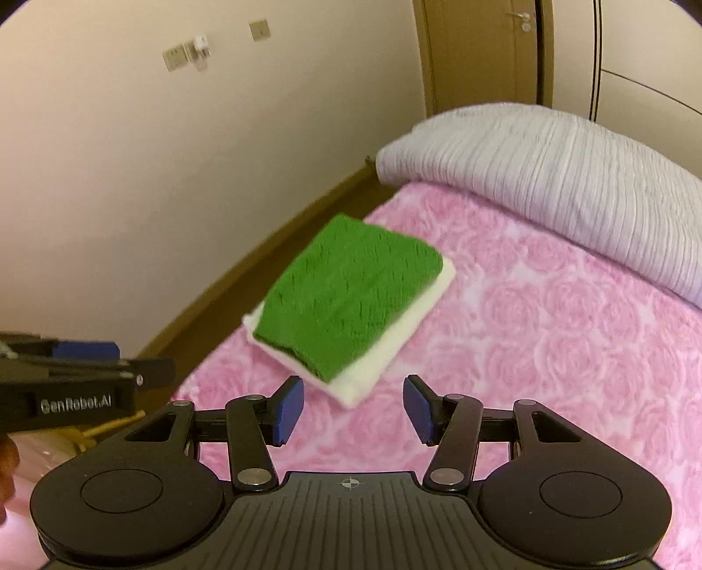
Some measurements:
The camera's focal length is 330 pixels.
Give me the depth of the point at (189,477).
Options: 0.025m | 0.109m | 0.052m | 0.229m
0.052m
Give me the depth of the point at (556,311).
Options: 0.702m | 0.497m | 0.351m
0.497m
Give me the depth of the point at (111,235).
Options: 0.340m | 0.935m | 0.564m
0.935m
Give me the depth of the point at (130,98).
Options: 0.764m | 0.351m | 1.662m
0.764m
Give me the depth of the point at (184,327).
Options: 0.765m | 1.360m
1.360m
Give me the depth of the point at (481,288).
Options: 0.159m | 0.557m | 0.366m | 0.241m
0.557m
